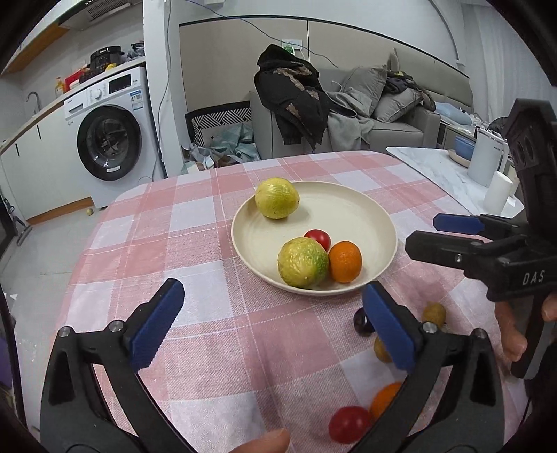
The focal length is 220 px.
Input: width of the bumpy yellow-green fruit at 277,199 less than 30 mm?
Output: Nope
Input: Someone wants to drag the washing machine at 109,117 to the orange at 345,257. Do they drag it right or left in the picture?
Output: Right
Input: Across the image, toward the cream plate at 337,209, which way does the washing machine at 109,117 need to go? Left or right?
Output: Right
Input: which way does the washing machine at 109,117 need to move to get to the bumpy yellow-green fruit at 277,199? left or right?
Output: Right
